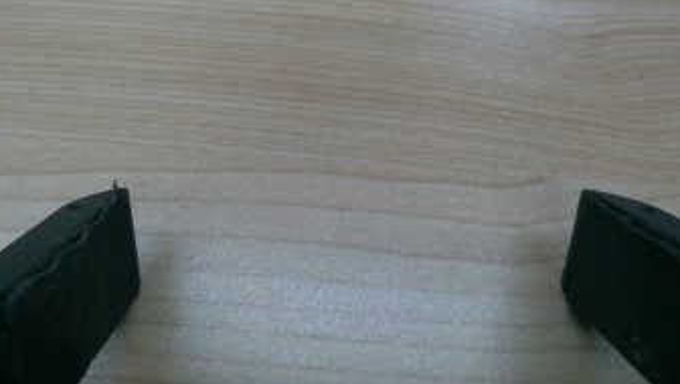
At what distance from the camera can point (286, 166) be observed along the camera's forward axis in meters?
0.108

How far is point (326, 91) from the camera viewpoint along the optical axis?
0.119 meters

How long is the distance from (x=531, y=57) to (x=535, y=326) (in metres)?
0.075

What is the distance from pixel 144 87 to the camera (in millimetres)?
116

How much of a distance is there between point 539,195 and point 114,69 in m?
0.117

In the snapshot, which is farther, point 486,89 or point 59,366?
point 486,89

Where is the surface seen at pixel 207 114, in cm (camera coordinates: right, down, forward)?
(-3.5, -2.1, 11.3)

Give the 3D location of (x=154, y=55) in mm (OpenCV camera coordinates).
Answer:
(-53, -39, 121)

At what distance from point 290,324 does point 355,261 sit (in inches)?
0.77

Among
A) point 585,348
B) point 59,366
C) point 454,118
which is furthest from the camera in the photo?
point 454,118

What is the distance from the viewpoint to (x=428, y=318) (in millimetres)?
95

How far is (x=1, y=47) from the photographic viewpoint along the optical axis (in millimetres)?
119

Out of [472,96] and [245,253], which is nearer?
[245,253]

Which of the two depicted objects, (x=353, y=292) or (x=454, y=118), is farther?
(x=454, y=118)

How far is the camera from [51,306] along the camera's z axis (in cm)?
5.7

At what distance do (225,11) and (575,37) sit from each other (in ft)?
0.342

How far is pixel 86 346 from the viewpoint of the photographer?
2.59 inches

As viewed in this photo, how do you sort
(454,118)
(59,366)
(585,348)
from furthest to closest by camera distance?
1. (454,118)
2. (585,348)
3. (59,366)

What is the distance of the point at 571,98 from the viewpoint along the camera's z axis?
0.122m

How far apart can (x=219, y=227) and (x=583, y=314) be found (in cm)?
7.8

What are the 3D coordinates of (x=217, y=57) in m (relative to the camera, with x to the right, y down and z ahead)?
(-0.035, -0.038, 0.121)

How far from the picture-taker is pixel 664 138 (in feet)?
0.388

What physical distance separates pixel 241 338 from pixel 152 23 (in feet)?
0.311
